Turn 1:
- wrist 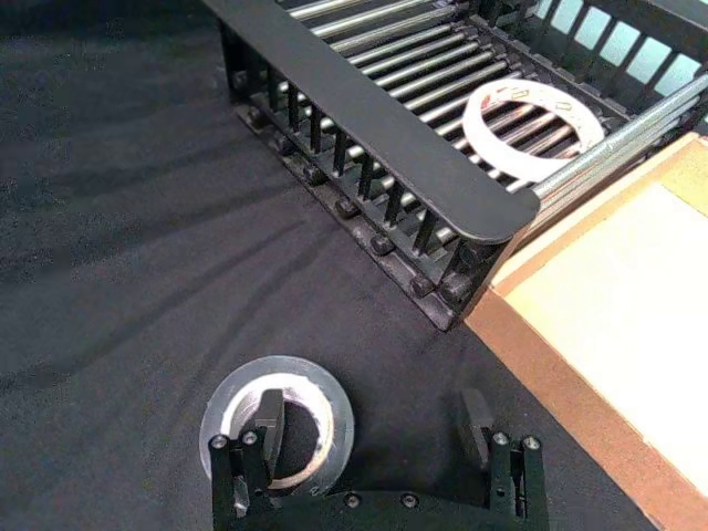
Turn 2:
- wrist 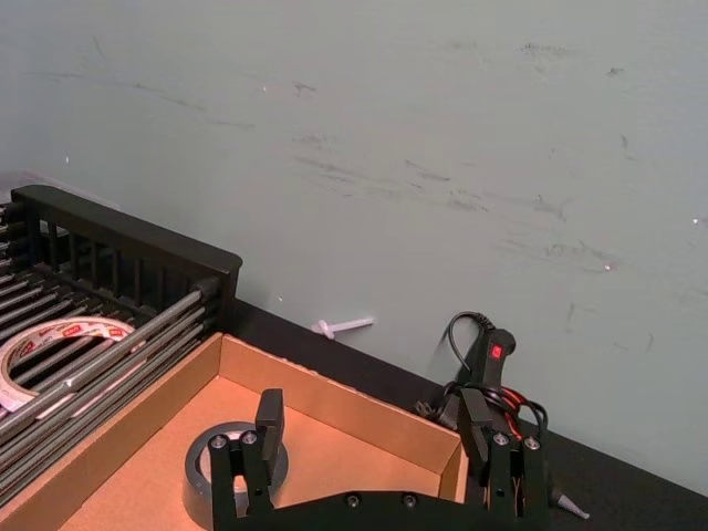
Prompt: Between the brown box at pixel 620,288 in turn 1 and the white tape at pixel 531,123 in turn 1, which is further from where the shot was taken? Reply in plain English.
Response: Between the white tape at pixel 531,123 in turn 1 and the brown box at pixel 620,288 in turn 1, the one lying at greater depth is the white tape.

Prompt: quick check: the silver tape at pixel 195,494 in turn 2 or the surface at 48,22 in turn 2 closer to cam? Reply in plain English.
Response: Between the surface at 48,22 in turn 2 and the silver tape at pixel 195,494 in turn 2, the nearer to the camera turns out to be the silver tape at pixel 195,494 in turn 2.

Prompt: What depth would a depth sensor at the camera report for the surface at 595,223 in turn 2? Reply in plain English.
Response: The surface at 595,223 in turn 2 has a depth from the camera of 320 millimeters.

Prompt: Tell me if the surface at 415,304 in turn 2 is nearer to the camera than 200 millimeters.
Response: no

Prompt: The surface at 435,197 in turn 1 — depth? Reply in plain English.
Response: From the lens, the surface at 435,197 in turn 1 is about 157 millimeters away.

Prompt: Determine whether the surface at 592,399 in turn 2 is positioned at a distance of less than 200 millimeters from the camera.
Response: no

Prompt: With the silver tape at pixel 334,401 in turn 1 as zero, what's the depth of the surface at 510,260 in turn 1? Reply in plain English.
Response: Along the depth axis, the surface at 510,260 in turn 1 lies beyond the silver tape at pixel 334,401 in turn 1 by 31 millimeters.

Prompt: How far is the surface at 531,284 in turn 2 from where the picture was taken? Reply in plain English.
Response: The z-distance from the camera to the surface at 531,284 in turn 2 is 351 millimeters.

